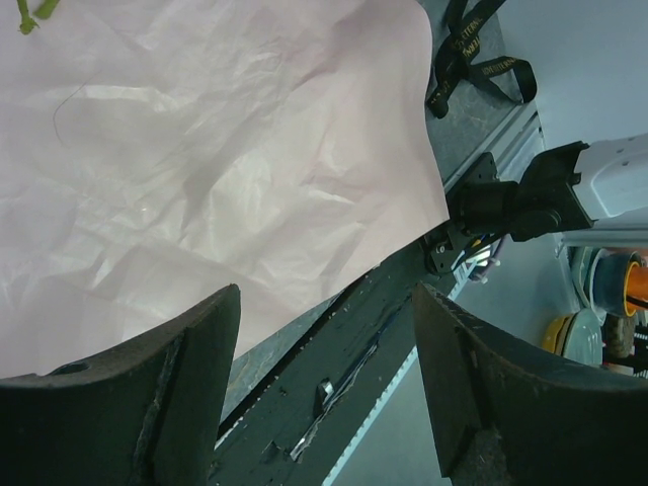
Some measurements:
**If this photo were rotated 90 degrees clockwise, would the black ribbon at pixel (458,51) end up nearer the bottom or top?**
Bottom

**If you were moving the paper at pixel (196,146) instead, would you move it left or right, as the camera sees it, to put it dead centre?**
Right

